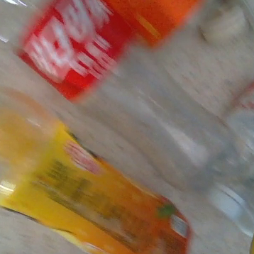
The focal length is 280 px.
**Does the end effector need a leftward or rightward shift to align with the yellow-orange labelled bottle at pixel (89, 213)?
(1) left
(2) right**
(1)

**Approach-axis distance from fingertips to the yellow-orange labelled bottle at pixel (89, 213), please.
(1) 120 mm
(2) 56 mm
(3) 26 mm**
(2)

